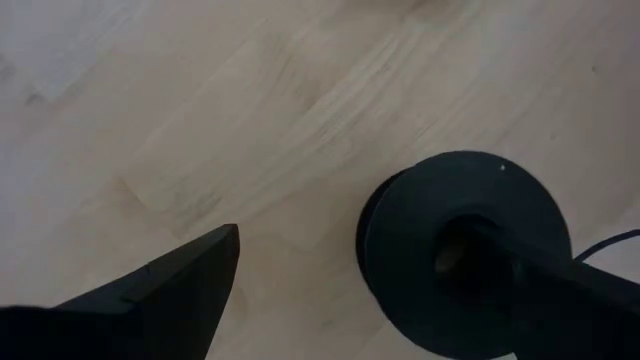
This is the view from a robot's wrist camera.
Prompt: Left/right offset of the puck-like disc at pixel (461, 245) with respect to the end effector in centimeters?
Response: 3.6cm right.

